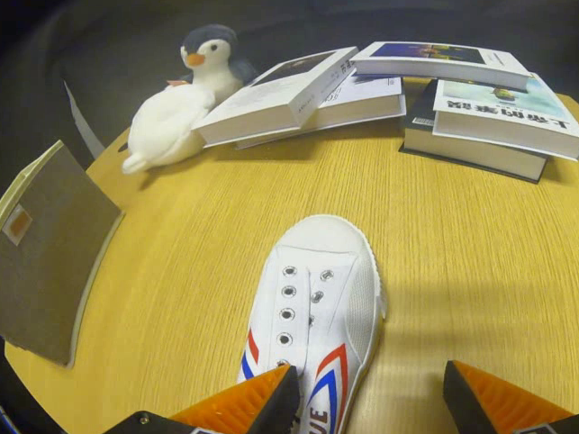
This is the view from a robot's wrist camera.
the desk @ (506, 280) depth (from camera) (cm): 17.2
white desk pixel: no white desk visible
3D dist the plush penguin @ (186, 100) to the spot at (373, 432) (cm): 49.1
